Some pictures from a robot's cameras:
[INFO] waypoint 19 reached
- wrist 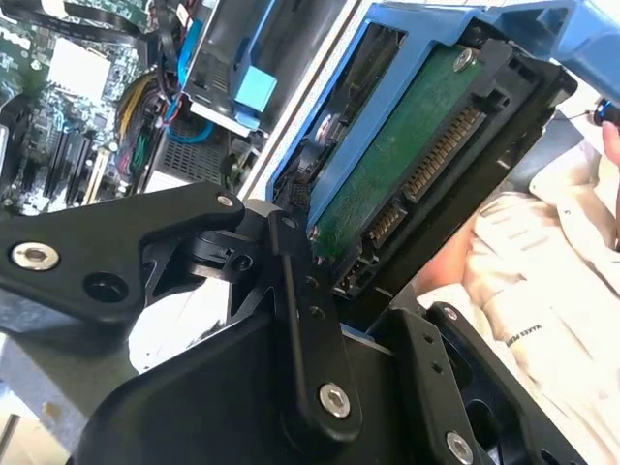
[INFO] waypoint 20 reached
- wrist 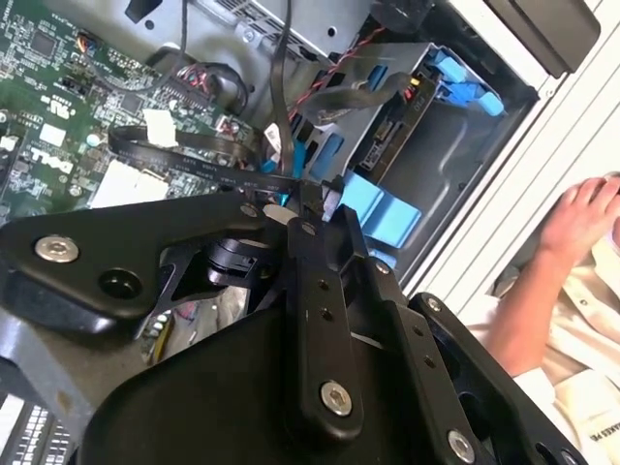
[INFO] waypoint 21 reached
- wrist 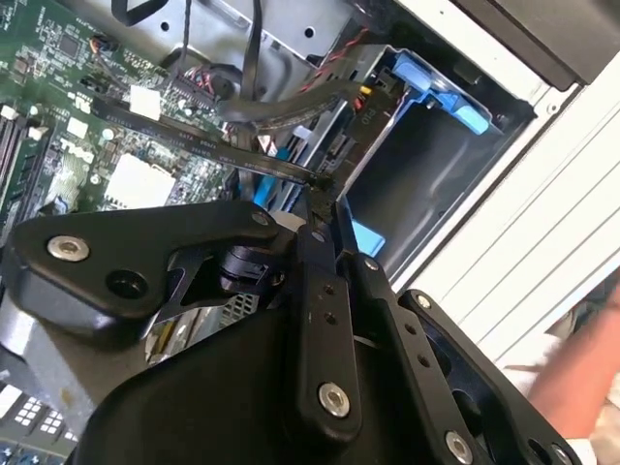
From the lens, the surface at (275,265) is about 10.9 cm away.
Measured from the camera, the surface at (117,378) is 6.3 cm away.
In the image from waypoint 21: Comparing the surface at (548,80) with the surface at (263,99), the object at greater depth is the surface at (263,99).
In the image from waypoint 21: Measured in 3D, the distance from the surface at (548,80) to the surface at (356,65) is 8.9 cm.
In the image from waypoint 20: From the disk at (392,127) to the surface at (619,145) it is 64.5 cm.
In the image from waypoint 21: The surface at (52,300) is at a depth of 6.3 cm.
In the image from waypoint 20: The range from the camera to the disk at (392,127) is 19.8 cm.
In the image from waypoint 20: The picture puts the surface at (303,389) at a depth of 6.2 cm.
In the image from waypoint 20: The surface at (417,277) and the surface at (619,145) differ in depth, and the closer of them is the surface at (417,277).
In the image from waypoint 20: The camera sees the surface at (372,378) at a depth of 8.1 cm.
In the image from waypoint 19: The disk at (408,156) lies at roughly 10.4 cm from the camera.
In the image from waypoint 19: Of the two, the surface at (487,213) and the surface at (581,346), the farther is the surface at (487,213).
